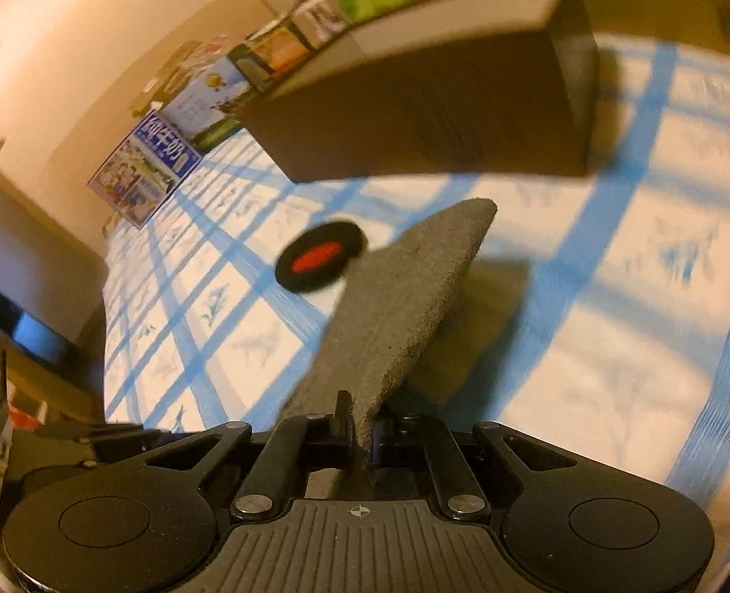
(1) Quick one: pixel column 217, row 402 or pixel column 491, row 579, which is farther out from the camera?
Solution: pixel column 217, row 402
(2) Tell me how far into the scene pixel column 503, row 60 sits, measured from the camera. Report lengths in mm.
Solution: roughly 168 millimetres
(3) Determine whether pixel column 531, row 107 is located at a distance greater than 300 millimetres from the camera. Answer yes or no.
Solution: no
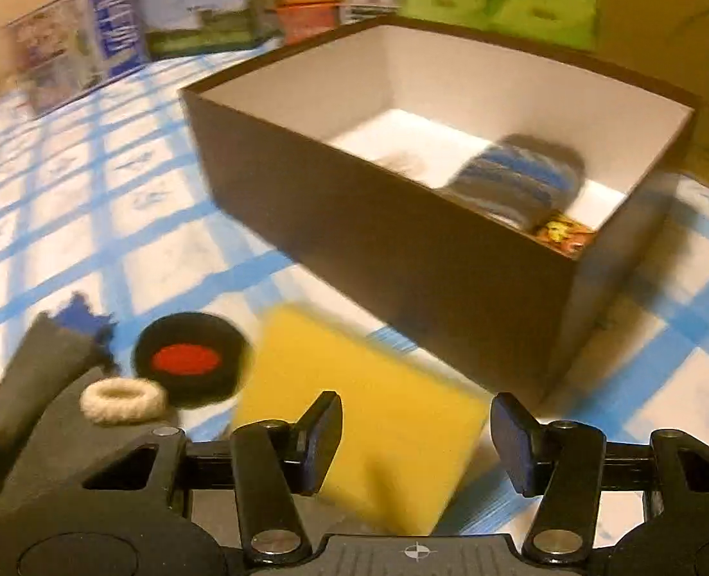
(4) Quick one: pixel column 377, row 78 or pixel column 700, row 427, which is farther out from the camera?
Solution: pixel column 377, row 78
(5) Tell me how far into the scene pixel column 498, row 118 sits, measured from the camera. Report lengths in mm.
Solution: roughly 435 millimetres
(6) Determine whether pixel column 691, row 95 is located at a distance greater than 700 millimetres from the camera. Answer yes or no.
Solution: no
